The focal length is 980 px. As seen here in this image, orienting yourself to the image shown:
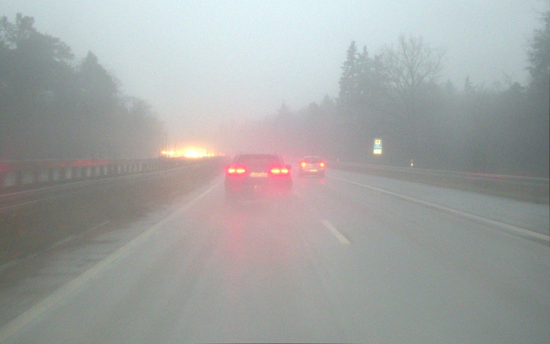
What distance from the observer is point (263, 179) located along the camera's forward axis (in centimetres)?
2567

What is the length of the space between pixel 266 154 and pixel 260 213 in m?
1.56

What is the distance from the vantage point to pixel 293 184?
25693mm

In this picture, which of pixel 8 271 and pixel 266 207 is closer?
pixel 8 271

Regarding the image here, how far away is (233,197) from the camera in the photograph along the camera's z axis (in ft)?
83.9

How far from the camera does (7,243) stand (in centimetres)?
1268

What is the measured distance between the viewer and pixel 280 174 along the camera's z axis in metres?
25.8

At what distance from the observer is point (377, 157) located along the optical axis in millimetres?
79620

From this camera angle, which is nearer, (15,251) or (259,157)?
(15,251)

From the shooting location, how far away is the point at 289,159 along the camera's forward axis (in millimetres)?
25785

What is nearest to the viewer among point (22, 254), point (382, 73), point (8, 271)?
point (8, 271)

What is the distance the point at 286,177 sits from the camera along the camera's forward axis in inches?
1011

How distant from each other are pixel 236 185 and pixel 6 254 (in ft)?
43.4

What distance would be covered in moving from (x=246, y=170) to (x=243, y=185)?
419 mm

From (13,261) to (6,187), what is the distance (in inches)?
180

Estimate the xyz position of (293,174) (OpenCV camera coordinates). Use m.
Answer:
(0.53, 0.15, 25.70)

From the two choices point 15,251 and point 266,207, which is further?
point 266,207

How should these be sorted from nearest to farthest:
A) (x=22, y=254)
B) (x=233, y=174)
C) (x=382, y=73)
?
(x=22, y=254) → (x=233, y=174) → (x=382, y=73)

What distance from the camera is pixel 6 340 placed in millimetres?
8076

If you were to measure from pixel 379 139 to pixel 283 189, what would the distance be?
2145 inches

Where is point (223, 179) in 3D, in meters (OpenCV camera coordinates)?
(-1.29, 0.27, 25.76)

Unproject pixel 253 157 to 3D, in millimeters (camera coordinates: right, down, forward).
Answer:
(-516, -279, 25622)

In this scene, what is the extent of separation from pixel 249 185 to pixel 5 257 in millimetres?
13652
